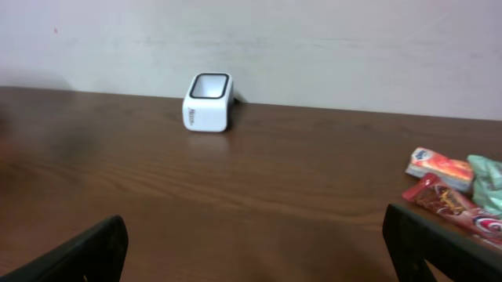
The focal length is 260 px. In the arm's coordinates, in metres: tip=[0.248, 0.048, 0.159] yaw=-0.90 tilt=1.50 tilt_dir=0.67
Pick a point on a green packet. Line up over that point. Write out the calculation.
Green packet: at (487, 168)
Spot straight below the gripper: below the image
Offset right in the image ≈ 0.317 m
Offset up in the image ≈ 0.212 m
Image right, in the arm's axes = (cos(yaw), sin(yaw)) = (cos(-0.90), sin(-0.90)) = (0.622, -0.783)
Image up, in the arm's axes = (-sin(yaw), cos(yaw)) = (0.783, 0.622)
Move = offset right · image right + offset up · image up = 0.317 · (0.622, -0.783) + 0.212 · (0.783, 0.622) = (0.363, -0.116) m
Target = tip + move = (0.248, 0.048) + (0.363, -0.116) = (0.611, -0.068) m
Distance to move = √(0.363² + (-0.116)²) = 0.381 m
Lined up to begin with (within 0.02 m)? 0.381 ≥ 0.02, so no
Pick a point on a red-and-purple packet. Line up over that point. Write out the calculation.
Red-and-purple packet: at (431, 194)
Spot straight below the gripper: below the image
Offset right in the image ≈ 0.227 m
Offset up in the image ≈ 0.178 m
Image right, in the arm's axes = (cos(yaw), sin(yaw)) = (cos(-0.90), sin(-0.90)) = (0.622, -0.783)
Image up, in the arm's axes = (-sin(yaw), cos(yaw)) = (0.783, 0.622)
Move = offset right · image right + offset up · image up = 0.227 · (0.622, -0.783) + 0.178 · (0.783, 0.622) = (0.281, -0.067) m
Target = tip + move = (0.248, 0.048) + (0.281, -0.067) = (0.529, -0.019) m
Distance to move = √(0.281² + (-0.067)²) = 0.289 m
Lined up to begin with (within 0.02 m)? 0.289 ≥ 0.02, so no
